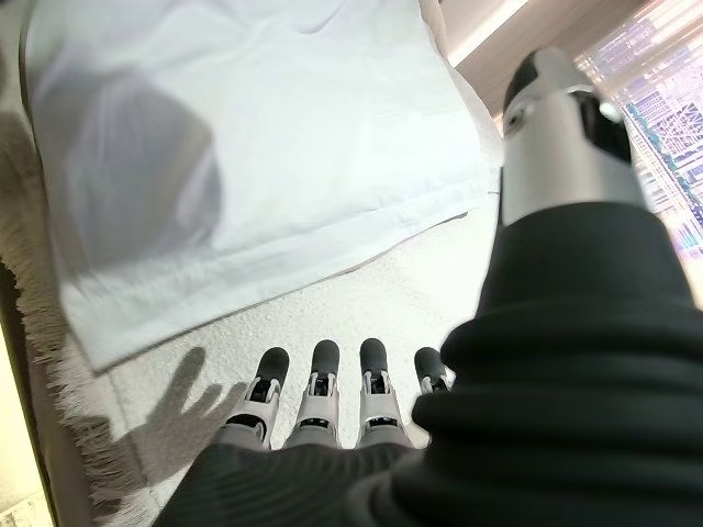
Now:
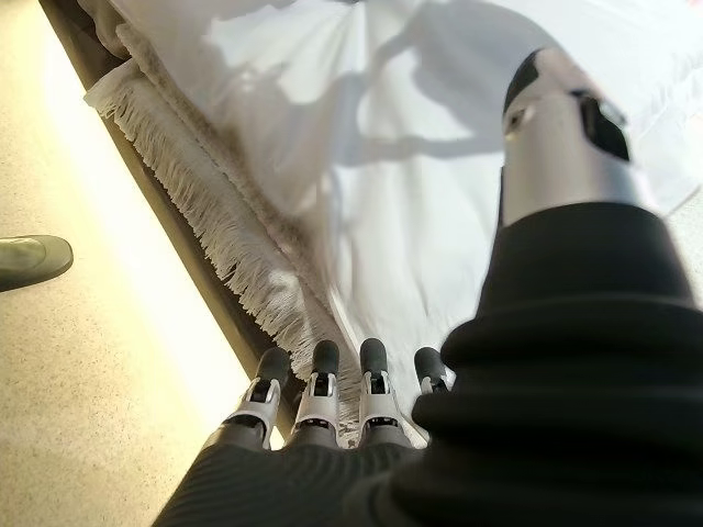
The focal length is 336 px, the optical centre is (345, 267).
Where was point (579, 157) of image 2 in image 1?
on the gripper
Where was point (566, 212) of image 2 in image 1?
on the gripper
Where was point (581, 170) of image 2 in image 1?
on the gripper
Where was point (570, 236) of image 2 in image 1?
on the gripper
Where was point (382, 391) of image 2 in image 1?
on the gripper
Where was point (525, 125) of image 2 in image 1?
on the gripper
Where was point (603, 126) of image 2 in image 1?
on the gripper
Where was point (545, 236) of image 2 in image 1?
on the gripper
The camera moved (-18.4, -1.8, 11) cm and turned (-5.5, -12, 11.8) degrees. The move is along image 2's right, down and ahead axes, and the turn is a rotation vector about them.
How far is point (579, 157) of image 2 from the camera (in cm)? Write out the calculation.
Same point in image 1: it moves with the camera, so can't triangulate
Depth ≈ 6.0 cm
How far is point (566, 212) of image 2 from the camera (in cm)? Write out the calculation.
Same point in image 1: it moves with the camera, so can't triangulate
Depth ≈ 5.6 cm
